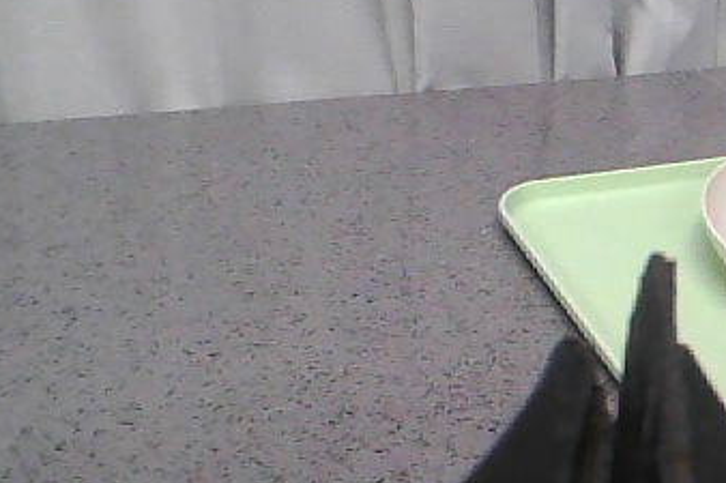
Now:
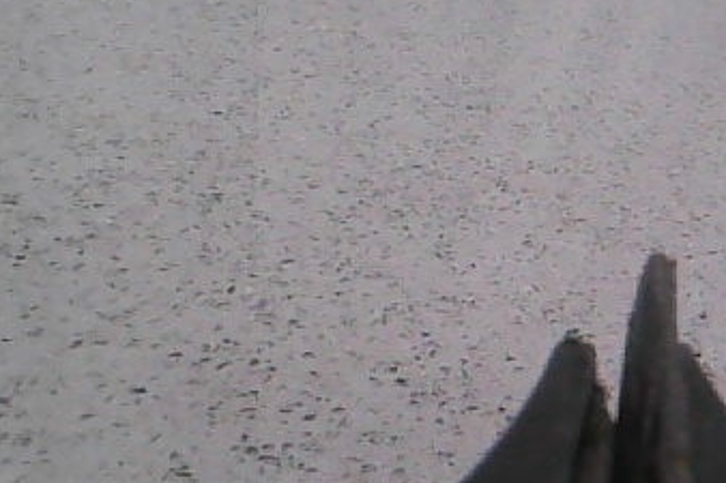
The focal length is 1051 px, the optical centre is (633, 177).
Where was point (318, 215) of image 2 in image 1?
out of view
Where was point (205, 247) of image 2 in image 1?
out of view
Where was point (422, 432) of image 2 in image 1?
out of view
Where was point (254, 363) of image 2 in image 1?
out of view
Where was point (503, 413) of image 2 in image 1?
out of view
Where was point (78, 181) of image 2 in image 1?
out of view
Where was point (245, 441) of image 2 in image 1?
out of view
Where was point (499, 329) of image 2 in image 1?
out of view
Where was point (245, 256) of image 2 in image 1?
out of view
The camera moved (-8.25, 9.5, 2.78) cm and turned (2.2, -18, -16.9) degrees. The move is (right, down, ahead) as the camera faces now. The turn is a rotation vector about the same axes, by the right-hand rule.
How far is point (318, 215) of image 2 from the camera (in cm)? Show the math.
Same point in image 1: out of view, so can't triangulate
Estimated depth ≈ 30.1 cm
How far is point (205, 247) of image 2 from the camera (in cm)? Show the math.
Same point in image 1: out of view, so can't triangulate
Estimated depth ≈ 27.4 cm
